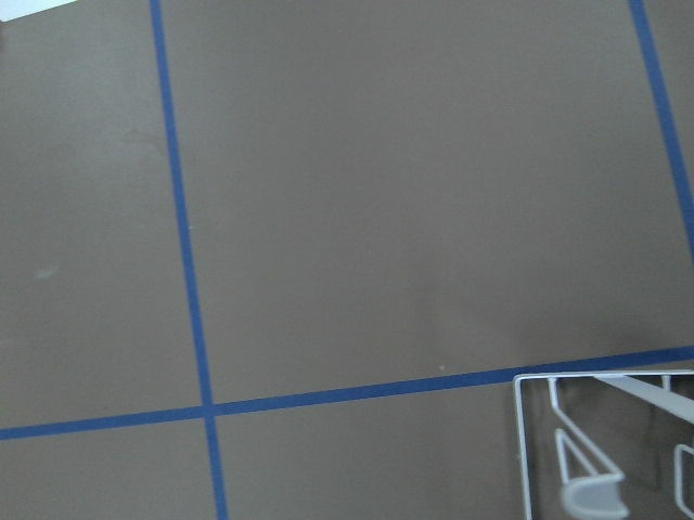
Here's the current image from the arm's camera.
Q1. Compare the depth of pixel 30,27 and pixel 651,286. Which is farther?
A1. Pixel 30,27

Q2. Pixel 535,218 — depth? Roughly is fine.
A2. 16 inches

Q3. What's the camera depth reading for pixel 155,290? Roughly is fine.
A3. 18 inches

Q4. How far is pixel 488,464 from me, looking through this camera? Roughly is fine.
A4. 15 inches

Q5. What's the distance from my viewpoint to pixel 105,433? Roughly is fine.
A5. 18 inches

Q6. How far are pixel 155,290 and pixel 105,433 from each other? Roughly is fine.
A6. 5 inches

